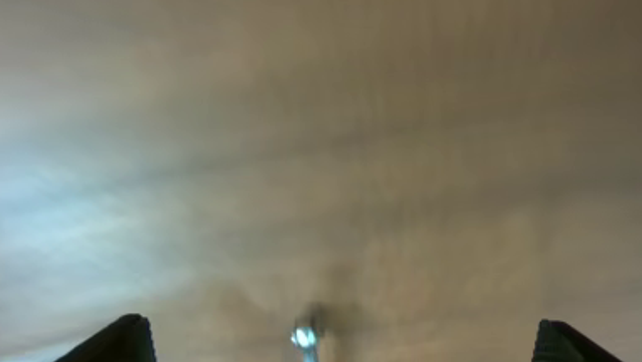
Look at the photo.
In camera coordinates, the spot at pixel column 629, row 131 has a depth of 288mm.
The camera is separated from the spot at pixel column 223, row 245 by 322mm.
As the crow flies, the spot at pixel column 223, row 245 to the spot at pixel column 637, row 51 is 258mm.
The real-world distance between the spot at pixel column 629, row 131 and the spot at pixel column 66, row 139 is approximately 329mm.
